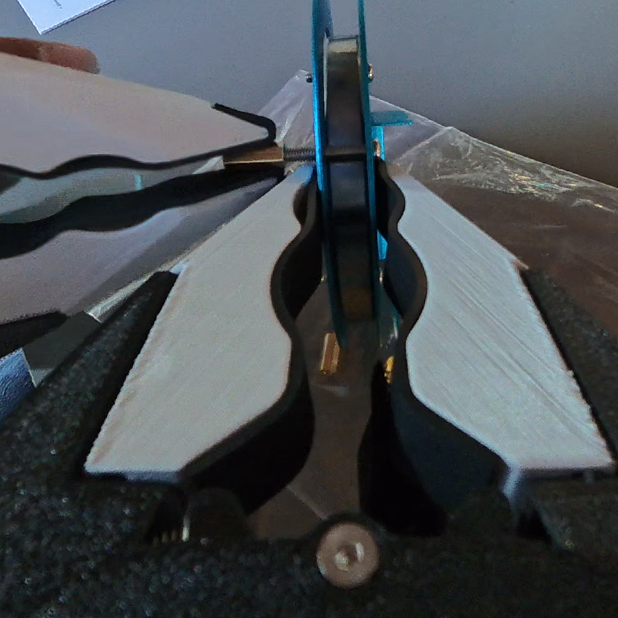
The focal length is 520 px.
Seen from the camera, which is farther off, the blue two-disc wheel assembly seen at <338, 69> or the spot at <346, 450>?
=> The more distant is the spot at <346, 450>.
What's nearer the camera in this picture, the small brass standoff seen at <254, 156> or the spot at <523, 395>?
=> The spot at <523, 395>, I think.
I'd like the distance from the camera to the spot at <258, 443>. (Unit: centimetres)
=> Roughly 7.2 cm from the viewpoint.
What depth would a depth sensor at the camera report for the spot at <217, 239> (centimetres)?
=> Looks like 10.4 cm.
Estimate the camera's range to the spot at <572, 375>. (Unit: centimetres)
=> 7.4 cm.
